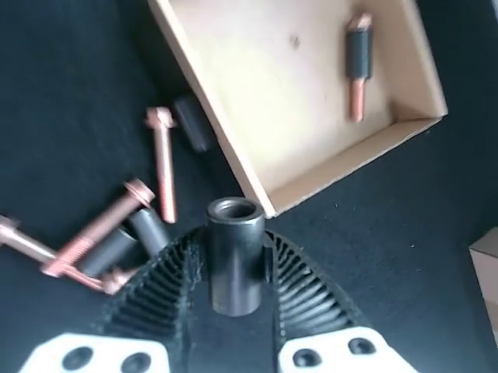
At full length, the loose sleeve at (x=191, y=123) measures close to 3.8 cm.
The physical width of the loose sleeve at (x=191, y=123) comes out to 1.6 cm.
The real-world width of the black sleeve at (x=233, y=272) is close to 1.9 cm.
Judging from the image, the black sleeve at (x=233, y=272) is about 4.2 cm long.
